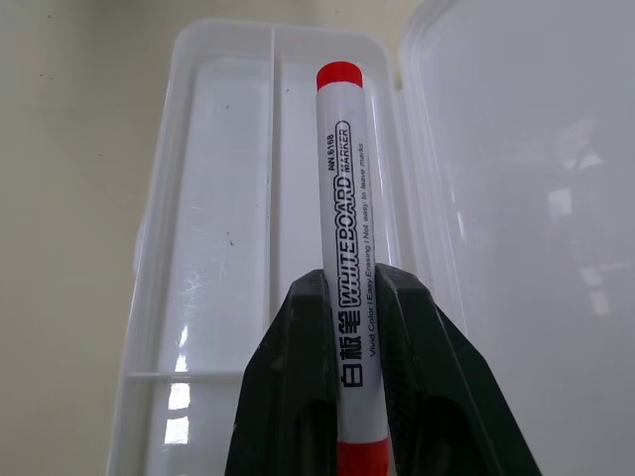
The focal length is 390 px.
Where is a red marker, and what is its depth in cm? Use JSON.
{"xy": [343, 187], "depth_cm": 9.4}
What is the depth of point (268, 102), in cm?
16.2
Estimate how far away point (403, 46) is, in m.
0.187
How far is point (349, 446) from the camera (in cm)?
7.9
